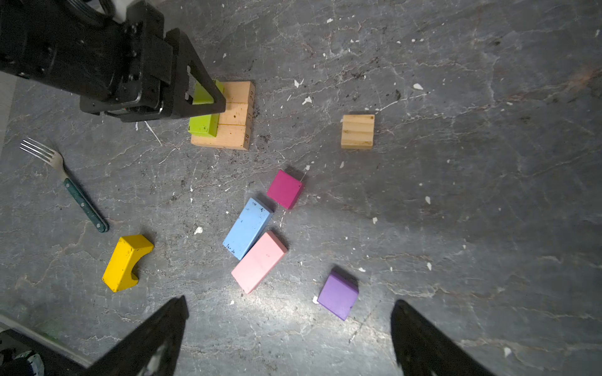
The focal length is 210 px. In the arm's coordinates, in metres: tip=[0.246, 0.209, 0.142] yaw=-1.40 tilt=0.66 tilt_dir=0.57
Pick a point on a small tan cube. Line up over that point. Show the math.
Small tan cube: pixel (358, 130)
Going straight down, the gripper lands at: (323, 256)
Offset right in the image ≈ 0.039 m
Offset up in the image ≈ 0.117 m
Image right, in the arm's axes = (cos(yaw), sin(yaw)) = (cos(-1.40), sin(-1.40)) = (0.170, -0.985)
Image up, in the arm's axes = (-sin(yaw), cos(yaw)) = (0.985, 0.170)
Move = offset right × image right + offset up × image up = 0.039 × (0.170, -0.985) + 0.117 × (0.985, 0.170) = (0.122, -0.019) m
Target = tip + move = (0.246, 0.209) + (0.122, -0.019) = (0.368, 0.190) m
Length of the move = √(0.122² + (-0.019)²) = 0.123 m
Lined up already (within 0.02 m)? 0.123 ≥ 0.02, so no
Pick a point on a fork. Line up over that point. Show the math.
Fork: pixel (65, 182)
Going straight down, the gripper lands at: (323, 256)
Offset right in the image ≈ -0.401 m
Offset up in the image ≈ 0.094 m
Image right, in the arm's axes = (cos(yaw), sin(yaw)) = (cos(-1.40), sin(-1.40)) = (0.170, -0.985)
Image up, in the arm's axes = (-sin(yaw), cos(yaw)) = (0.985, 0.170)
Move = offset right × image right + offset up × image up = -0.401 × (0.170, -0.985) + 0.094 × (0.985, 0.170) = (0.024, 0.411) m
Target = tip + move = (0.246, 0.209) + (0.024, 0.411) = (0.270, 0.620) m
Length of the move = √(0.024² + 0.411²) = 0.412 m
Lined up already (within 0.02 m)? 0.412 ≥ 0.02, so no
